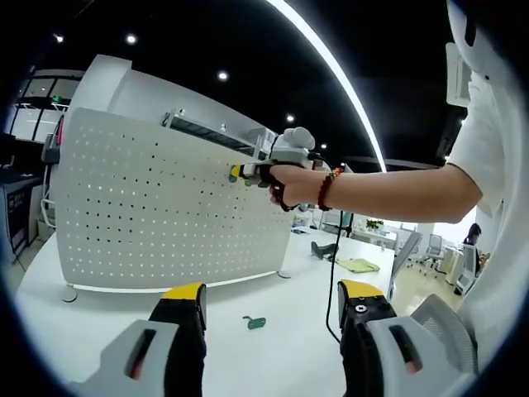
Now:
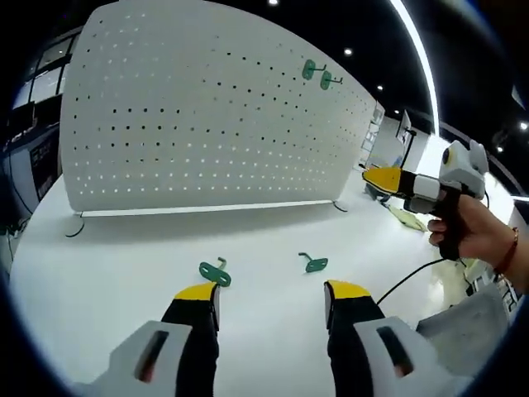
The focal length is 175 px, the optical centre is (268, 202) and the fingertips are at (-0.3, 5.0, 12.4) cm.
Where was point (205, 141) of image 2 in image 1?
[164, 231]
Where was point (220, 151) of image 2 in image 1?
[175, 237]
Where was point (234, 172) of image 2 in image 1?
[187, 253]
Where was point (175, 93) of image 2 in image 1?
[140, 192]
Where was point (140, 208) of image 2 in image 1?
[117, 288]
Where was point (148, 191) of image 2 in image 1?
[124, 272]
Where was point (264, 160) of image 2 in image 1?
[209, 241]
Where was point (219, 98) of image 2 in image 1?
[171, 198]
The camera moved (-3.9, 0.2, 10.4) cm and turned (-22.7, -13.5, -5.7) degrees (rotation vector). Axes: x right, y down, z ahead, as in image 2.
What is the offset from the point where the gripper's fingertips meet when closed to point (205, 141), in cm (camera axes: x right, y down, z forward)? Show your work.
In image 1: (164, 231)
Lens distortion: too large to triangulate
Depth ≈ 25.2 cm
Right of the camera ≈ -10.0 cm
Down from the camera ≈ -9.6 cm
From the fingertips = (right, down, depth) - fingertips = (-10.0, -9.6, 25.2) - (-0.3, 5.0, 12.4) = (-9.7, -14.6, 12.8) cm
Between the fingers? no
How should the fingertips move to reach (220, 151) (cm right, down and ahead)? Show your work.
In image 1: (175, 237)
Lens distortion: too large to triangulate
Depth ≈ 27.6 cm
Right of the camera ≈ -8.1 cm
Down from the camera ≈ -8.4 cm
From the fingertips = (right, down, depth) - fingertips = (-8.1, -8.4, 27.6) - (-0.3, 5.0, 12.4) = (-7.8, -13.4, 15.2) cm
Between the fingers? no
